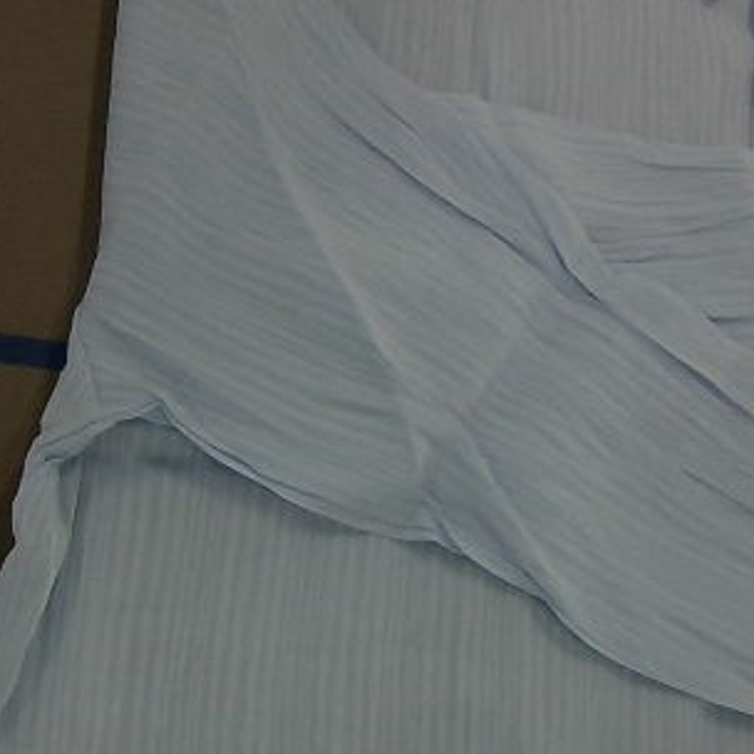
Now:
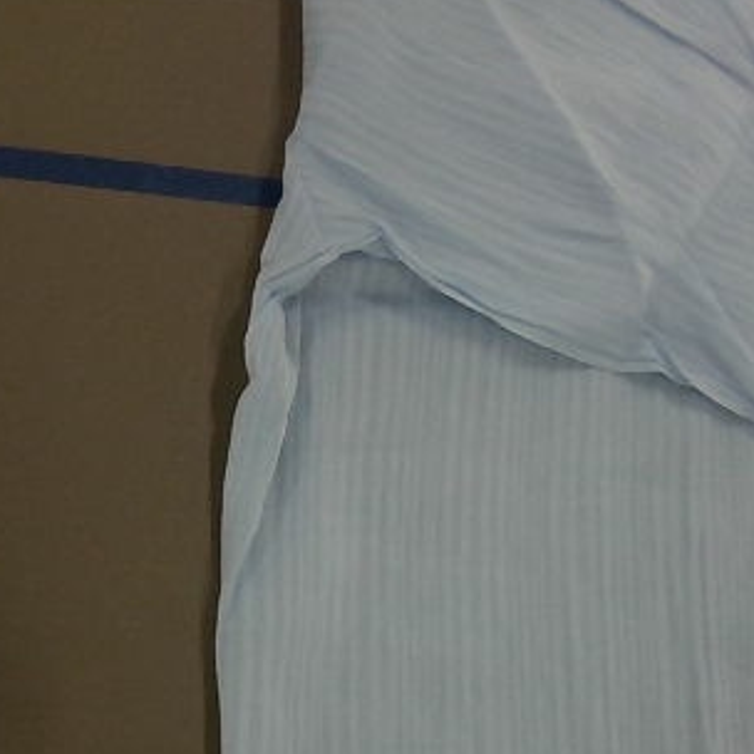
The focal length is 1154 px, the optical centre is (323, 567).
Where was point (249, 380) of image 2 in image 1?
[15, 542]
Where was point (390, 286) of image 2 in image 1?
[173, 450]
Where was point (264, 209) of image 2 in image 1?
[50, 372]
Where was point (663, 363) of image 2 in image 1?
[438, 532]
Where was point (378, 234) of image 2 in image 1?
[156, 403]
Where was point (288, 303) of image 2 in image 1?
[66, 466]
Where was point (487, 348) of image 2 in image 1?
[263, 513]
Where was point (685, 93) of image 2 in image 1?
[476, 271]
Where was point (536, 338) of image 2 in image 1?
[313, 505]
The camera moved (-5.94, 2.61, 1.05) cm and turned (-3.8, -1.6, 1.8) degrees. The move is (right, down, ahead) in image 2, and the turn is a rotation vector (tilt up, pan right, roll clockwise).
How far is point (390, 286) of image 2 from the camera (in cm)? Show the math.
Match in image 1: (173, 450)
Lens distortion: small
Without the rotation = (173, 450) rotated by (3.8, 1.6, -1.8) degrees = (200, 377)
Parallax in x = 200 - 390 = -190 px
Pixels from centre = 200 - 323 = -123 px
Depth = (focal length * move right - pixels from centre * move ahead) / parallax = (1154 * (-5.94) - (-123) * 1.05) / (-190) = (-6854.76 - (-129.15)) / (-190) = -6725.61 / (-190) = 35.4 cm
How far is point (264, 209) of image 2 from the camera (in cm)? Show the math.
Match in image 1: (50, 372)
Lens distortion: small
Without the rotation = (50, 372) rotated by (3.8, 1.6, -1.8) degrees = (73, 302)
Parallax in x = 73 - 264 = -191 px
Pixels from centre = 73 - 323 = -250 px
Depth = (focal length * move right - pixels from centre * move ahead) / parallax = (1154 * (-5.94) - (-250) * 1.05) / (-191) = (-6854.76 - (-262.5)) / (-191) = -6592.26 / (-191) = 34.5 cm
